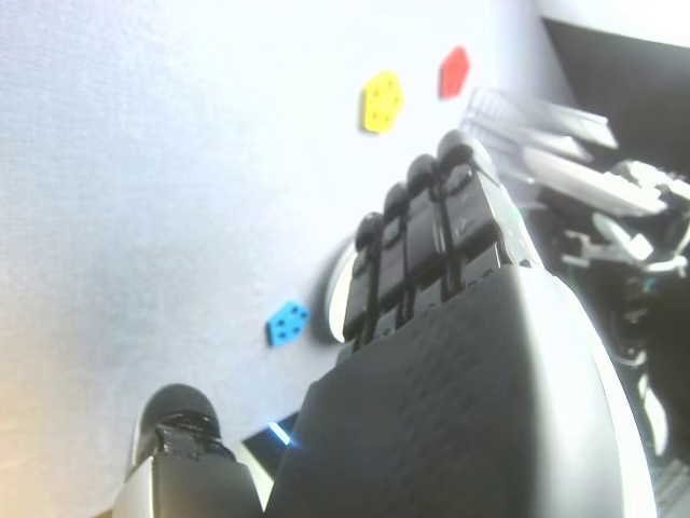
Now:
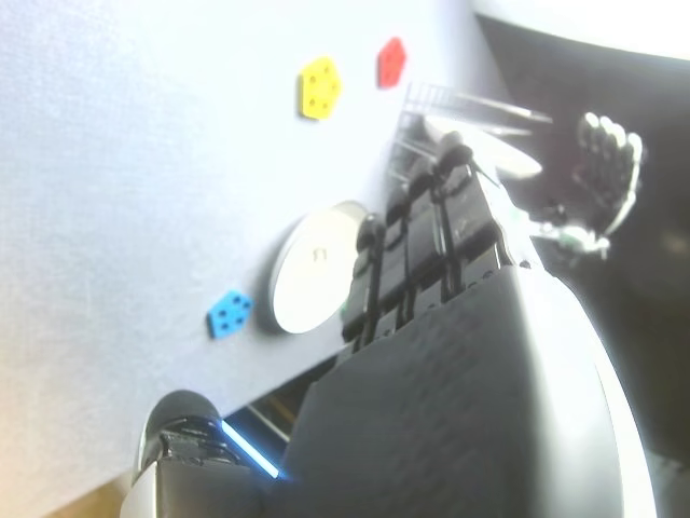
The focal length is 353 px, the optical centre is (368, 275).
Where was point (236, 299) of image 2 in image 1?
[294, 309]
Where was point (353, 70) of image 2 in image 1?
[415, 82]
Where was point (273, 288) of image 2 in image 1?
[329, 299]
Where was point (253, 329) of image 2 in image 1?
[309, 338]
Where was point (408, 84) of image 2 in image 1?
[470, 93]
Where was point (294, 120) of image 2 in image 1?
[355, 134]
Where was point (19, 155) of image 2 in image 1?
[107, 174]
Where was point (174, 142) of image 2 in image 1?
[243, 160]
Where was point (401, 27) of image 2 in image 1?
[465, 36]
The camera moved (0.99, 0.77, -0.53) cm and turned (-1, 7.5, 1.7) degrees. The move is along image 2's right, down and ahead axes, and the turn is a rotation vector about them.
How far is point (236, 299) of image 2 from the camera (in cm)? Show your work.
Match in image 1: (294, 309)
Lens distortion: small
Without the rotation = (294, 309) rotated by (1, -7.5, -1.7) degrees = (245, 307)
Parallax in x = 245 − 236 = 9 px, too small to triangulate
Depth by eye ≈ 36.0 cm
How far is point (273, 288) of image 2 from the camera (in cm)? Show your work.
Match in image 1: (329, 299)
Lens distortion: small
Without the rotation = (329, 299) rotated by (1, -7.5, -1.7) degrees = (282, 295)
Parallax in x = 282 − 273 = 9 px, too small to triangulate
Depth by eye ≈ 36.7 cm
